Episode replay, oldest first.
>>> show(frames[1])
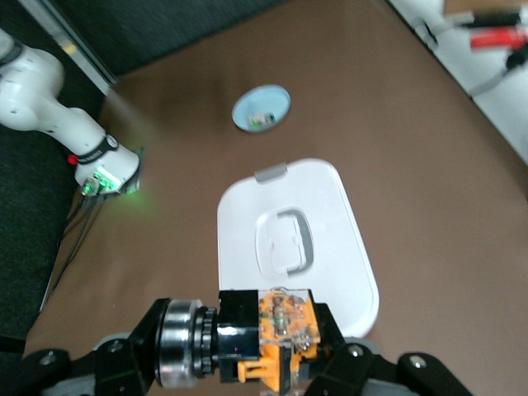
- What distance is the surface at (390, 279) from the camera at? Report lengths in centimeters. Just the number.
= 58.5
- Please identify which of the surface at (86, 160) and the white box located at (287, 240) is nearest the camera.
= white box located at (287, 240)
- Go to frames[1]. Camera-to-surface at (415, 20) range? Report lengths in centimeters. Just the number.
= 98.7
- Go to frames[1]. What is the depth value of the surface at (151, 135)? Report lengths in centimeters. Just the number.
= 112.8
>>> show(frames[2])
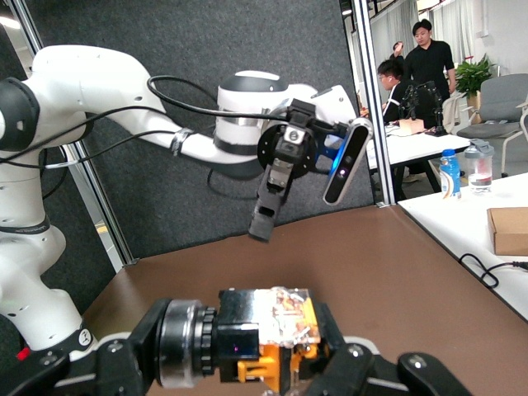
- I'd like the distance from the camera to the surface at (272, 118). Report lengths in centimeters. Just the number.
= 38.7
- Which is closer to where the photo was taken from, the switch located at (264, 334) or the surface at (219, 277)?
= switch located at (264, 334)
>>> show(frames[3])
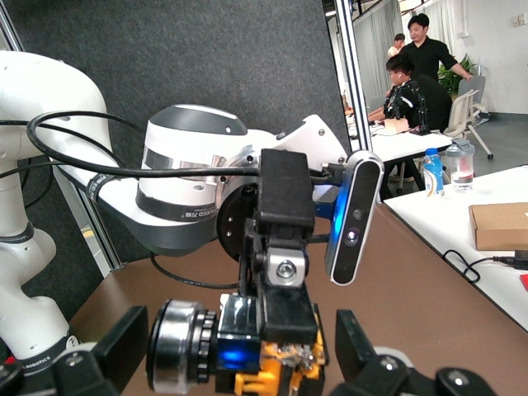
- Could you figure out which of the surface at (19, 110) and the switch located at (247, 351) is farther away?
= surface at (19, 110)
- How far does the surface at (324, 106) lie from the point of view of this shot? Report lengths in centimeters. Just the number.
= 130.8
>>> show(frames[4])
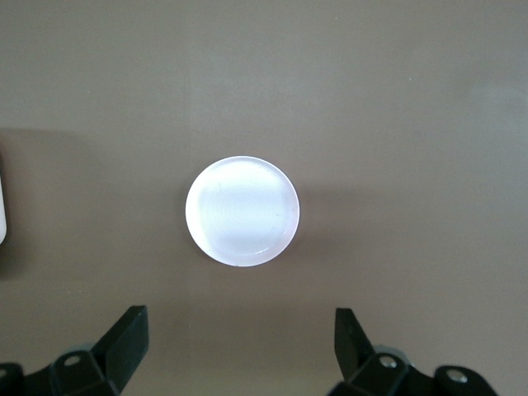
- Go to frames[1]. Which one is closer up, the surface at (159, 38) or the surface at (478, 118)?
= surface at (478, 118)
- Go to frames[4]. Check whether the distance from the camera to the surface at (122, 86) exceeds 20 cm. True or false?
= true
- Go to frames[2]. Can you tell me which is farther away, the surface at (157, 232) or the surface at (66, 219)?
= surface at (157, 232)
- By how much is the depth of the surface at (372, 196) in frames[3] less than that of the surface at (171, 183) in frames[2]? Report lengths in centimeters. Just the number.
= 114.9
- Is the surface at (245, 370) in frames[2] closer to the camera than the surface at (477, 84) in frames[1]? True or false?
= true
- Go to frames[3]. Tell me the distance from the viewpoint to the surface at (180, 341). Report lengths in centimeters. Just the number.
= 15.9
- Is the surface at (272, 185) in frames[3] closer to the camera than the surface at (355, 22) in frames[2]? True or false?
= true
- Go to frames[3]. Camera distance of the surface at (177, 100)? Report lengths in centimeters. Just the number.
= 128.1
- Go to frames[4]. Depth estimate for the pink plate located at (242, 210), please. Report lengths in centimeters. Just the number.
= 53.7
